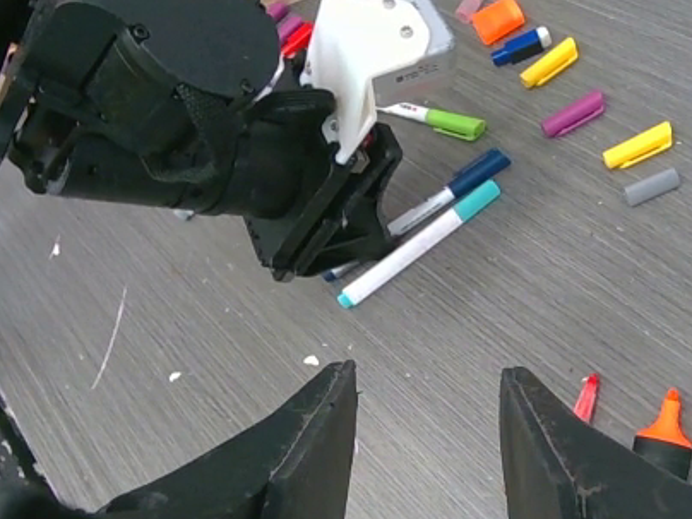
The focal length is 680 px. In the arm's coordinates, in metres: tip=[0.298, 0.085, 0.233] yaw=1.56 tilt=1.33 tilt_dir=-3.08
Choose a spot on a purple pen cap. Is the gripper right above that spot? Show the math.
Purple pen cap: pixel (584, 110)
Where the gripper would land: (564, 514)
Error right in the image ≈ 0.034 m
Error up in the image ≈ 0.236 m
Image right, in the arm's axes = (cos(yaw), sin(yaw)) = (cos(1.56), sin(1.56)) = (0.011, 1.000)
Image up, in the arm's axes = (-sin(yaw), cos(yaw)) = (-1.000, 0.011)
Move = error right · image right + error up · image up = 0.034 · (0.011, 1.000) + 0.236 · (-1.000, 0.011) = (-0.236, 0.037) m
Target = tip + move = (0.298, 0.085) + (-0.236, 0.037) = (0.062, 0.122) m
Distance to move = √((-0.236)² + 0.037²) = 0.239 m
Lined up (within 0.02 m)? 0.239 ≥ 0.02, so no
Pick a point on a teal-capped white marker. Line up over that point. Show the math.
Teal-capped white marker: pixel (485, 196)
Where the gripper would land: (564, 514)
Error right in the image ≈ -0.032 m
Error up in the image ≈ 0.190 m
Image right, in the arm's axes = (cos(yaw), sin(yaw)) = (cos(1.56), sin(1.56)) = (0.011, 1.000)
Image up, in the arm's axes = (-sin(yaw), cos(yaw)) = (-1.000, 0.011)
Move = error right · image right + error up · image up = -0.032 · (0.011, 1.000) + 0.190 · (-1.000, 0.011) = (-0.190, -0.030) m
Target = tip + move = (0.298, 0.085) + (-0.190, -0.030) = (0.108, 0.055) m
Distance to move = √((-0.190)² + (-0.030)²) = 0.192 m
Already lined up (within 0.02 m)? 0.192 ≥ 0.02, so no
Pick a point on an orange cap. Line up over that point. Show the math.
Orange cap: pixel (497, 17)
Where the gripper would land: (564, 514)
Error right in the image ≈ -0.016 m
Error up in the image ≈ 0.327 m
Image right, in the arm's axes = (cos(yaw), sin(yaw)) = (cos(1.56), sin(1.56)) = (0.011, 1.000)
Image up, in the arm's axes = (-sin(yaw), cos(yaw)) = (-1.000, 0.011)
Move = error right · image right + error up · image up = -0.016 · (0.011, 1.000) + 0.327 · (-1.000, 0.011) = (-0.327, -0.012) m
Target = tip + move = (0.298, 0.085) + (-0.327, -0.012) = (-0.029, 0.073) m
Distance to move = √((-0.327)² + (-0.012)²) = 0.327 m
Already lined up (within 0.02 m)? 0.327 ≥ 0.02, so no
